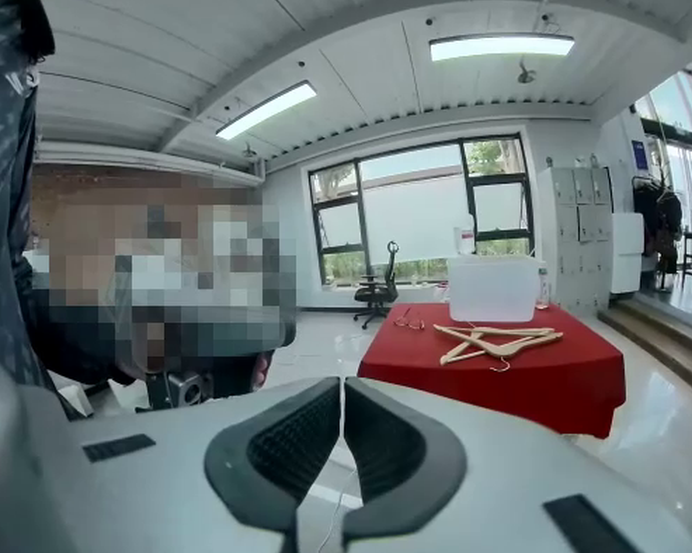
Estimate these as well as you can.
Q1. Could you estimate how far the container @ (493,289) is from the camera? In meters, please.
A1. 0.76 m

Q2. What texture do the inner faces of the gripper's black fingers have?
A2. A bumpy, grid-like texture

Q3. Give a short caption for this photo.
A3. Gripper facing a table in a bright room

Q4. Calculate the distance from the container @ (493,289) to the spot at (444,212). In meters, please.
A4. 2.88 m

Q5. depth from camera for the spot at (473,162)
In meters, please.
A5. 2.86 m

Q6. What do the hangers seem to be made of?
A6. The hangers seem to be made of light-coloured wood.

